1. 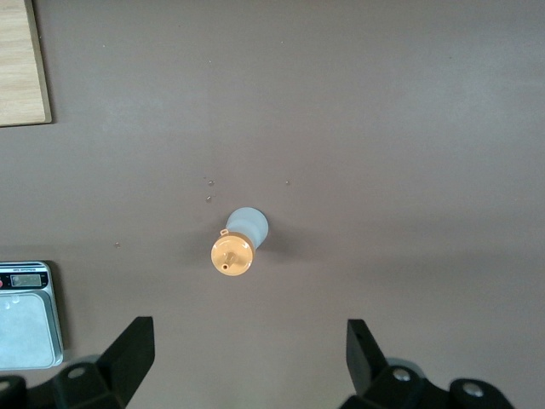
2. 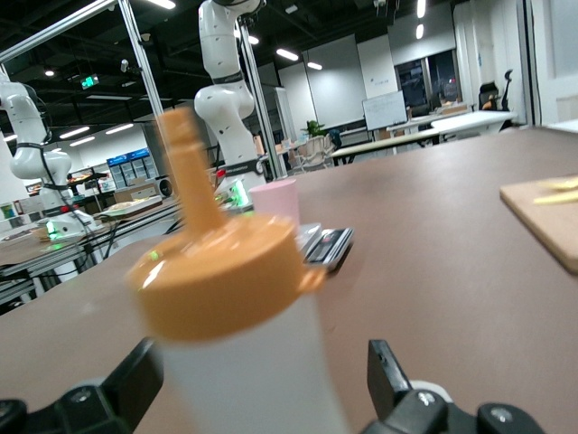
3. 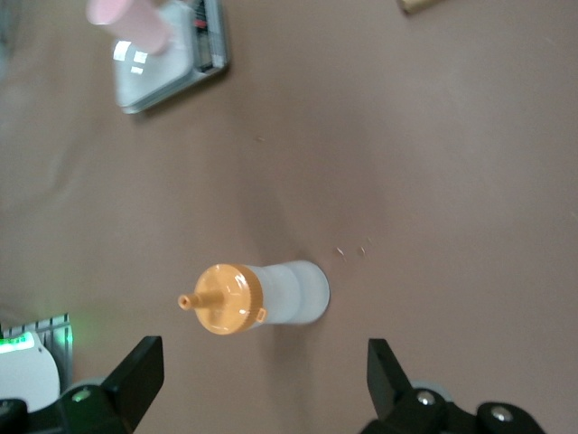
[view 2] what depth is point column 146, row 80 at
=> 204.5 cm
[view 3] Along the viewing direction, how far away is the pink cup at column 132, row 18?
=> 46.9 cm
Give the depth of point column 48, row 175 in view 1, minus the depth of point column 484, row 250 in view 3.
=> 24.2 cm
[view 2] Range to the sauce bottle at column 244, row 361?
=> 12.8 cm
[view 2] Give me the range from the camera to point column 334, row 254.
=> 47.3 cm
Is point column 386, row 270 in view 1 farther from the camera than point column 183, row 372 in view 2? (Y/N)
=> Y
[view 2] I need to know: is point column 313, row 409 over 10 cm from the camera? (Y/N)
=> Y
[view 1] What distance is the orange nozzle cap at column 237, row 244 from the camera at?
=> 41.1 cm
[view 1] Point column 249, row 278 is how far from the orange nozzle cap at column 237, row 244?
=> 19.3 cm
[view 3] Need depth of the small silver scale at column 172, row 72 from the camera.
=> 51.7 cm
